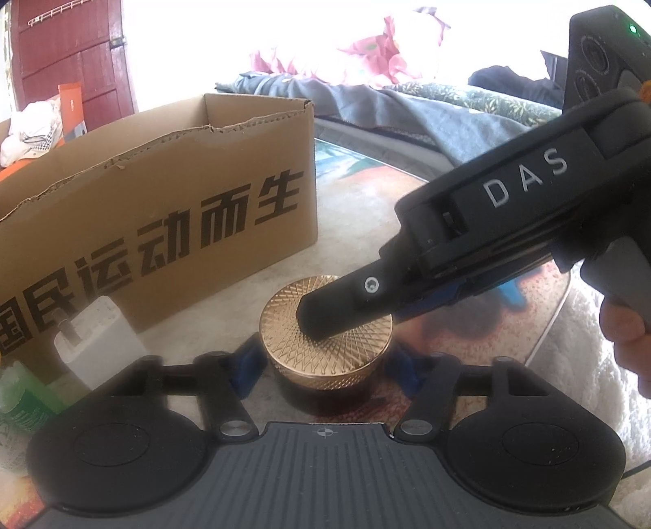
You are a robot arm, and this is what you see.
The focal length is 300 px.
Q1. Determine whether pixel [316, 346] is located at a distance greater than 6.2 cm from the camera. (yes/no)
A1. Yes

Q2. Can you tell me which is farther away, pixel [575, 290] or pixel [512, 344]?
A2. It would be pixel [575, 290].

Q3. Find which of pixel [501, 453] and pixel [264, 274] lies farther from the camera.
A3. Pixel [264, 274] is the farther one.

Q4. Which is the more faraway one, pixel [189, 304] or pixel [239, 161]?
A4. It would be pixel [189, 304].

Q5. what's the real distance pixel [512, 344] to pixel [501, 453]
[cm] No need to be exact.
A5. I get 14 cm.

